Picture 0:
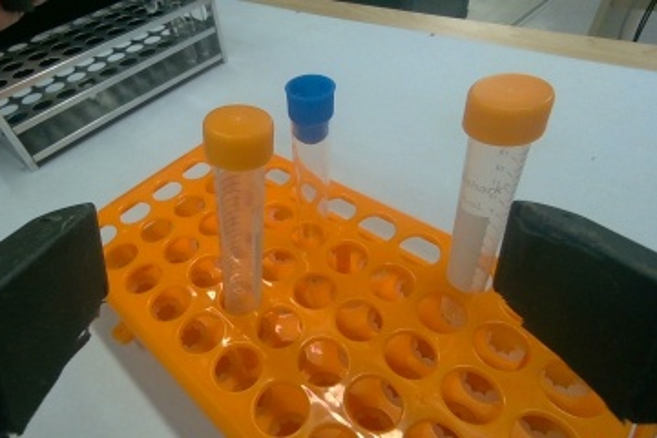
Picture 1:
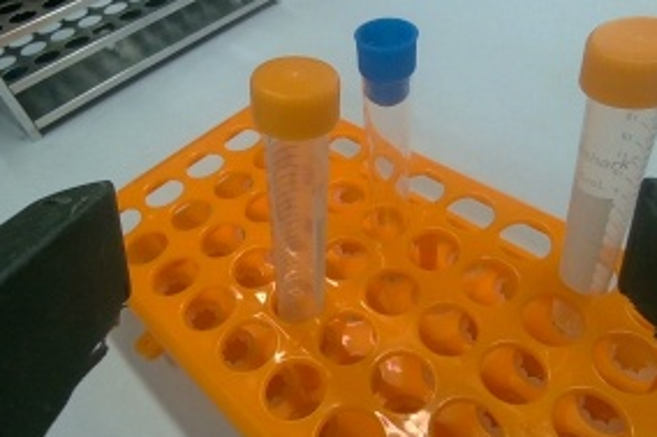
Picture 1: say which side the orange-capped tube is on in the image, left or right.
Right
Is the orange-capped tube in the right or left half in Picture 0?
Right
